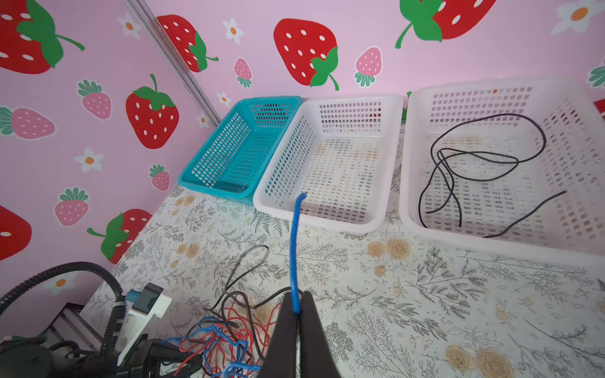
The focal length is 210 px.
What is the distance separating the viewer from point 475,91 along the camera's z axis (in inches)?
17.53

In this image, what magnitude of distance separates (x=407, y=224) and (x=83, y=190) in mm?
806

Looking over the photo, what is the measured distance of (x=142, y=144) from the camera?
0.701 metres

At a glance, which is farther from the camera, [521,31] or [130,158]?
[130,158]

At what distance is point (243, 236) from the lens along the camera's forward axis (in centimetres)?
53.2

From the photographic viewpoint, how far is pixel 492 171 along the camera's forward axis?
424 mm

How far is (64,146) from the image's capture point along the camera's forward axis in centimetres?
54.4

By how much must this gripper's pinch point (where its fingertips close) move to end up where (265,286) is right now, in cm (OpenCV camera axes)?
(-6.8, 14.8, 34.6)

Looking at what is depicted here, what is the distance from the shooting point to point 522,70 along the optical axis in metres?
0.432

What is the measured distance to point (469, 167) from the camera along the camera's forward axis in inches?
17.50

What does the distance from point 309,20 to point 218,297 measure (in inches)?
25.25

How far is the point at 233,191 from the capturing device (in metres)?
0.634

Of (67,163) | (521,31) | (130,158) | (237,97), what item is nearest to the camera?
(521,31)

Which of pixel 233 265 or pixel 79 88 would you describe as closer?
pixel 233 265

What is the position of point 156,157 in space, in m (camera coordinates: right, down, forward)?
(-0.500, -0.088, 0.741)

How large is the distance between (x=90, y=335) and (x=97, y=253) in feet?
0.708

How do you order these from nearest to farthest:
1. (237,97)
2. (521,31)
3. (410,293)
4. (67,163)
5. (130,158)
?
(410,293) < (521,31) < (67,163) < (130,158) < (237,97)

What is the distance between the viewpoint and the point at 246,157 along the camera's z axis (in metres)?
0.706

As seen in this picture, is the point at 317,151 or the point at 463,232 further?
the point at 317,151

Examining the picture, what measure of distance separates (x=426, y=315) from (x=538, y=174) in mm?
324

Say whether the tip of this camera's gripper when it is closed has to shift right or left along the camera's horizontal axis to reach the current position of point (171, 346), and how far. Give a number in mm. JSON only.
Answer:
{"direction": "left", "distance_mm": 200}

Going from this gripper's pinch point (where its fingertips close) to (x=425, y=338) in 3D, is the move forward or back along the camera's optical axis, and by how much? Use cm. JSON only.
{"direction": "forward", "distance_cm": 22.5}

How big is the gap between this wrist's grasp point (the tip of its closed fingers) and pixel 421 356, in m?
0.336

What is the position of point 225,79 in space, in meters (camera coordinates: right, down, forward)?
(-0.264, -0.350, 0.759)

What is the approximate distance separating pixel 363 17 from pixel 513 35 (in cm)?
28.4

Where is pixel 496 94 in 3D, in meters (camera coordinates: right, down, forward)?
(0.405, -0.172, 0.434)

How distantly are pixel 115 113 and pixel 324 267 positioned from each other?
721 mm
